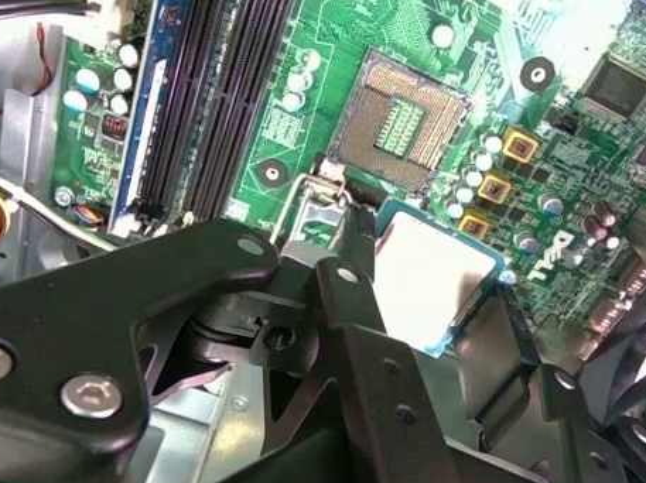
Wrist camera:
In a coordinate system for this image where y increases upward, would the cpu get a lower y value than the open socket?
yes
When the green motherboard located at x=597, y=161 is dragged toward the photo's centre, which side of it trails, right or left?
right
